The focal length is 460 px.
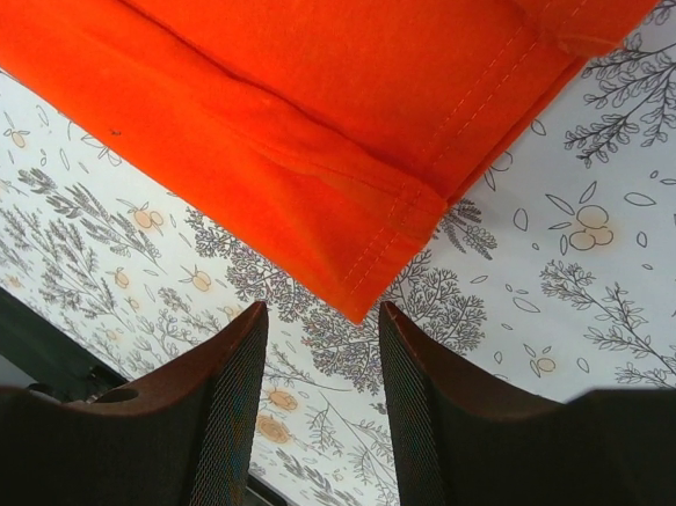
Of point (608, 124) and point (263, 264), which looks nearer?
point (608, 124)

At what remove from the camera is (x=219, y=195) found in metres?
0.21

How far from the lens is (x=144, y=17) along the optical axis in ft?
0.59

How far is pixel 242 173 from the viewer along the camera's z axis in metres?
0.20

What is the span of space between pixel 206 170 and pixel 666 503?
19.9cm

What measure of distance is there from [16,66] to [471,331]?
0.25 m

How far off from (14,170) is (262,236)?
180 millimetres

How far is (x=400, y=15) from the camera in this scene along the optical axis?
145 mm

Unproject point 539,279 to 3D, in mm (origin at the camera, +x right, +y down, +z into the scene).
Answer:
(78, 10, 177)

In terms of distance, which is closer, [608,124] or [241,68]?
[608,124]

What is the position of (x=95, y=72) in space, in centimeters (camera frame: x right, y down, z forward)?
(-11.0, -8.2, 20.1)

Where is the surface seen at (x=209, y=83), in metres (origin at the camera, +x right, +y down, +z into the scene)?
(-0.052, -0.068, 0.181)

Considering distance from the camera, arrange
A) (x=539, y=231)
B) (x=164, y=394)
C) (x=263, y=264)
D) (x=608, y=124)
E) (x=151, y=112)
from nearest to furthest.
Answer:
1. (x=164, y=394)
2. (x=608, y=124)
3. (x=539, y=231)
4. (x=151, y=112)
5. (x=263, y=264)

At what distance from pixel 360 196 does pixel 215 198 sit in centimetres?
7.9

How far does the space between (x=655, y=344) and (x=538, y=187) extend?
3.04 inches

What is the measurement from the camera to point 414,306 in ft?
0.68

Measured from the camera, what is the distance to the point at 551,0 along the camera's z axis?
0.411 feet

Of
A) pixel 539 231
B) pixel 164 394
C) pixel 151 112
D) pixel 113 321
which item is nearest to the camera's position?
pixel 164 394

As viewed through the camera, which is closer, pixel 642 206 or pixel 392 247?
pixel 642 206

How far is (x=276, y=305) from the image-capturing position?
24.3 cm

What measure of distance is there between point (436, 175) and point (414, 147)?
13 millimetres

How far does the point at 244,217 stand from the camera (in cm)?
21.2

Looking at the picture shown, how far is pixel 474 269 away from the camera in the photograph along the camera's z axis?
0.19 metres
